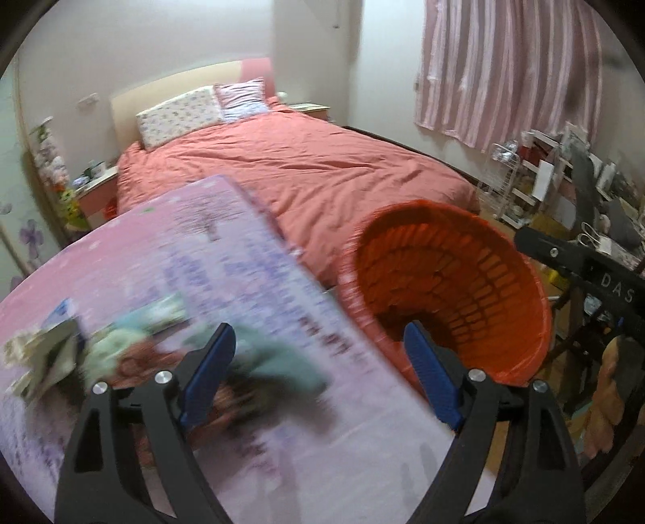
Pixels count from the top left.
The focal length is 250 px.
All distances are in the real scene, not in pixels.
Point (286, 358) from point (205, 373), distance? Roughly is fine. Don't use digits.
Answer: Three inches
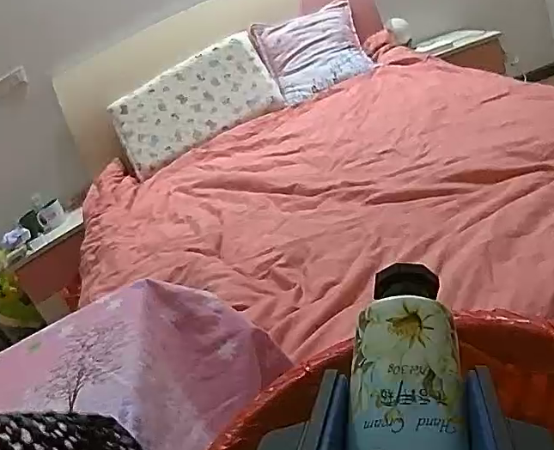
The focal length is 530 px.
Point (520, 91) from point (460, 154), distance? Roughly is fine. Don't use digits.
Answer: Sixteen inches
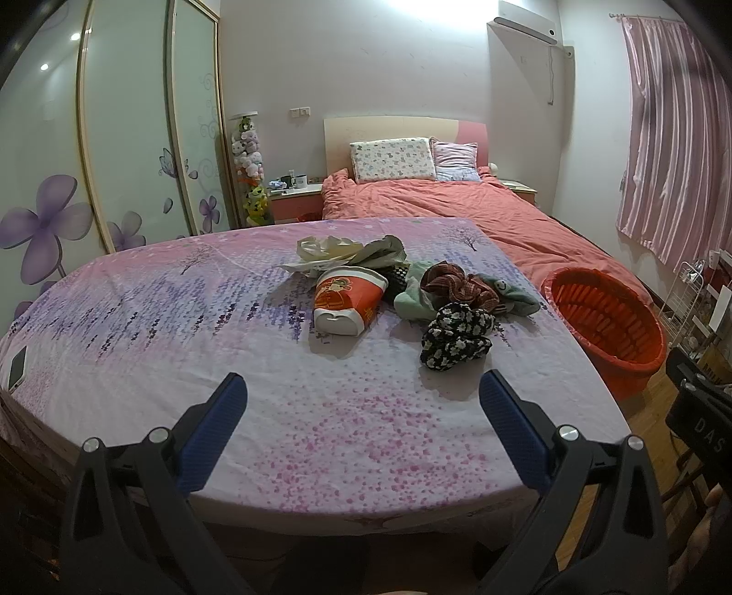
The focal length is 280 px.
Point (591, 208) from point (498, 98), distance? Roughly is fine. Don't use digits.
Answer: Fifty-seven inches
